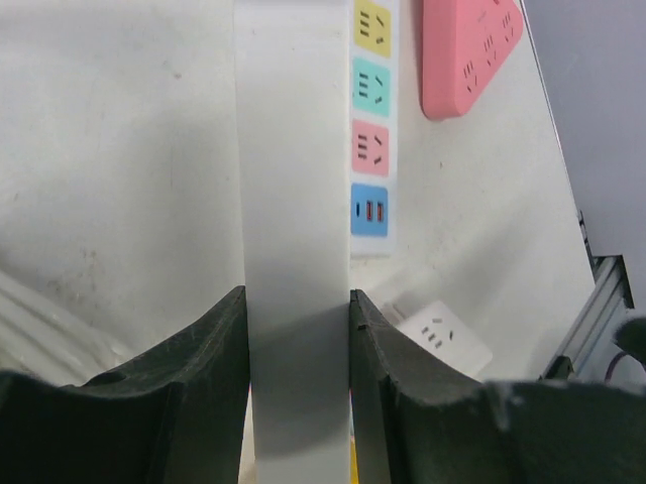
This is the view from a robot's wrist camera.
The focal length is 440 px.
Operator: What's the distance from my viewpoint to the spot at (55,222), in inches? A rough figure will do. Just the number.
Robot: 8
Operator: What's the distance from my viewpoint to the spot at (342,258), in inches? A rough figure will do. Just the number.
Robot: 5
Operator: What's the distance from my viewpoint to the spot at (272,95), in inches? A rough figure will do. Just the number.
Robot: 4
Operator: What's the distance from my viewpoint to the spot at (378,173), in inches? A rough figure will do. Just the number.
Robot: 12
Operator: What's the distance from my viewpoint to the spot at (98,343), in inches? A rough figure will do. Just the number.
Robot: 9
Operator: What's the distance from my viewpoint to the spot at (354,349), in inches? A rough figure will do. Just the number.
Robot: 4
